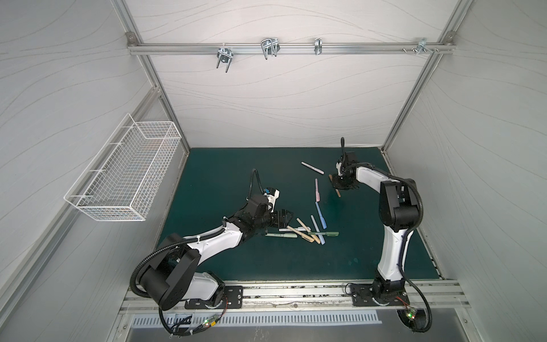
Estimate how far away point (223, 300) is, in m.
0.738
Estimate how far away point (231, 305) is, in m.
0.733
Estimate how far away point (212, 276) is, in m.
0.662
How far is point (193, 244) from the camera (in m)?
0.476
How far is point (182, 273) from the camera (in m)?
0.425
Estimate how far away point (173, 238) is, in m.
0.467
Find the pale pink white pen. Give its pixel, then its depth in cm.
(312, 167), 115.3 cm
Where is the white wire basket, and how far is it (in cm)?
(125, 178), 70.3 cm
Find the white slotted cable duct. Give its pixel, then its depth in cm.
(244, 318), 71.7 cm
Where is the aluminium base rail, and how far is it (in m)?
(321, 295), 0.770 m
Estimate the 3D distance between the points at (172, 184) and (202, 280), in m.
0.689
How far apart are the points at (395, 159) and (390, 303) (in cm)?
76.5
